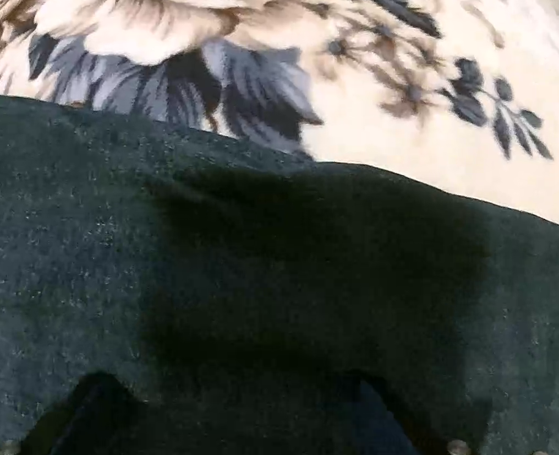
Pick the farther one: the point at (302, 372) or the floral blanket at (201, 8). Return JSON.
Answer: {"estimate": "floral blanket at (201, 8)"}
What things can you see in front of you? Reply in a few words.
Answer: Dark fabric and a floral cloth
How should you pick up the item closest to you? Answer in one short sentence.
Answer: Pinch a fold of it gently and lift slowly so the cloth underneath isn't dragged along.
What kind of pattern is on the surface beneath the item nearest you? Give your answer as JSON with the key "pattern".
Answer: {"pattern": "floral"}
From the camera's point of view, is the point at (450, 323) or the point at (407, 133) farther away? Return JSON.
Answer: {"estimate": "point at (407, 133)"}
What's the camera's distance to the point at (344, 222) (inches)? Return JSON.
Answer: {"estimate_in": 4.6}
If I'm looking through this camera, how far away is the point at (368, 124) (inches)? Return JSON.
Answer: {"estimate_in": 5.3}
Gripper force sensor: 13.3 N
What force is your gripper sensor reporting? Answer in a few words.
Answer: 13.3 N
